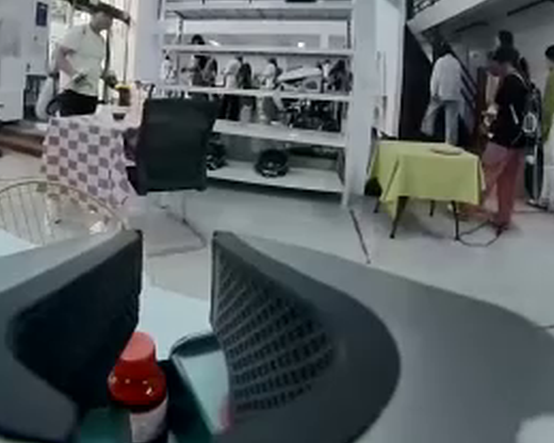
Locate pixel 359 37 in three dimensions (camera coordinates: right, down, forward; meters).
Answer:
(0.925, -1.758, 2.973)

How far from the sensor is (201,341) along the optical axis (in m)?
0.298

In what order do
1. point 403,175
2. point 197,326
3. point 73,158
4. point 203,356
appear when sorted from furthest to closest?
point 403,175 → point 73,158 → point 197,326 → point 203,356

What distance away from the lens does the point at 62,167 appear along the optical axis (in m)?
1.948

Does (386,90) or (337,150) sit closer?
(337,150)

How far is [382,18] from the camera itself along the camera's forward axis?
4.744m

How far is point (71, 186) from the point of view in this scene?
196.7 cm

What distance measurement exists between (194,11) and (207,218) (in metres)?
2.167

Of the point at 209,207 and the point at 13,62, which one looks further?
the point at 13,62

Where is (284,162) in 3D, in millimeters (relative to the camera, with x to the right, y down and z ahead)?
(85, -574, 3326)

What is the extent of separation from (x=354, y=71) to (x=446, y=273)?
79.94 inches

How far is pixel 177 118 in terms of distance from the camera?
173.6cm

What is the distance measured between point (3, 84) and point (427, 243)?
582.9 cm

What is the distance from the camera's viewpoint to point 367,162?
3611 millimetres

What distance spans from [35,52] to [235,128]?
4.423 meters

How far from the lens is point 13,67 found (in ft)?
12.021

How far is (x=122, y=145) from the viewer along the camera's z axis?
172.8 cm
